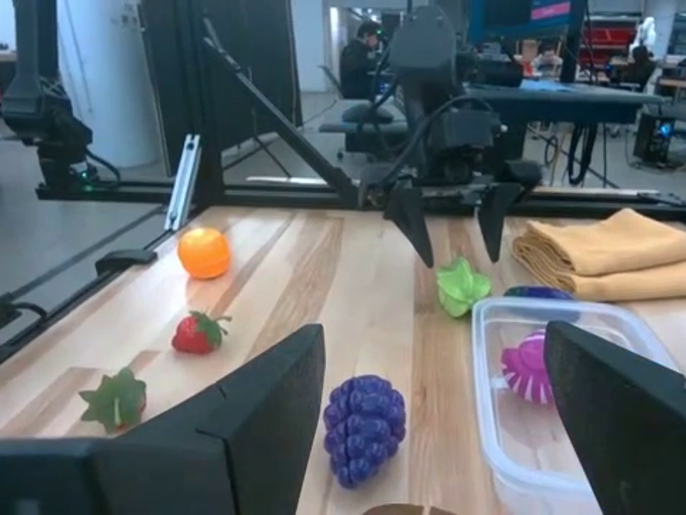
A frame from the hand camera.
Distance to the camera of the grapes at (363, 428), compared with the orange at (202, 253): closer.
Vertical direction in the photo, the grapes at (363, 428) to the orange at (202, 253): up.
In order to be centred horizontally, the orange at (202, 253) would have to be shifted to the right.
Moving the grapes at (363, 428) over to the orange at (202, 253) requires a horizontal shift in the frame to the left.
